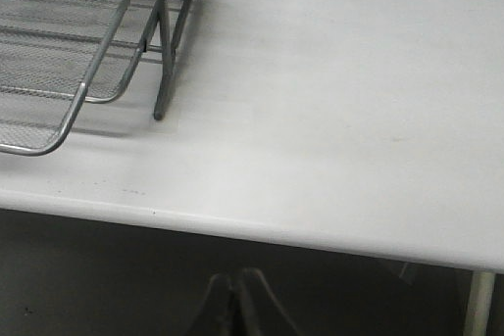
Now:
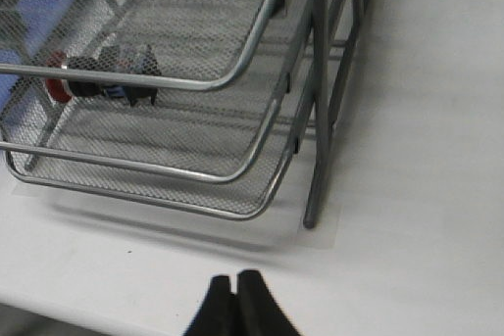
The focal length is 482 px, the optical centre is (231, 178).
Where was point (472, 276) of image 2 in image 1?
[269, 144]
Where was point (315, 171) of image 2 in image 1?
[162, 81]
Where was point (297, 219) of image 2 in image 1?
[149, 115]
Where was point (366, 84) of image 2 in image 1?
[201, 29]
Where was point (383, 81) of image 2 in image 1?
[214, 28]
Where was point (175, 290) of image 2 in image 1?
[47, 165]
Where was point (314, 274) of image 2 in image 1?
[161, 149]
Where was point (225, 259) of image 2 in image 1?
[90, 142]
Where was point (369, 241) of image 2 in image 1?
[201, 127]
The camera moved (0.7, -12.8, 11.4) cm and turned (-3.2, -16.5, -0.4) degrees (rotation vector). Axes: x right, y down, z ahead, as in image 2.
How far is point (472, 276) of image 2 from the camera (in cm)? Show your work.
In image 1: (269, 144)
Lens distortion: small
Corrected for the turn = (269, 144) rotated by (3.2, 16.5, 0.4) degrees = (417, 114)
Shift in y = 114 - 276 = -162 px
Pixels from centre = 114 - 178 = -64 px
Depth = (focal length * move down - pixels from centre * move ahead) / shift = (482 * (-12.8) - (-64) * 11.4) / (-162) = (-6169.6 - (-729.6)) / (-162) = -5440 / (-162) = 33.6 cm
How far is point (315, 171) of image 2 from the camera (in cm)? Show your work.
In image 1: (162, 81)
Lens distortion: small
Corrected for the turn = (162, 81) rotated by (3.2, 16.5, 0.4) degrees = (303, 52)
Shift in y = 52 - 171 = -119 px
Pixels from centre = 52 - 178 = -126 px
Depth = (focal length * move down - pixels from centre * move ahead) / shift = (482 * (-12.8) - (-126) * 11.4) / (-119) = (-6169.6 - (-1436.4)) / (-119) = -4733.2 / (-119) = 39.8 cm
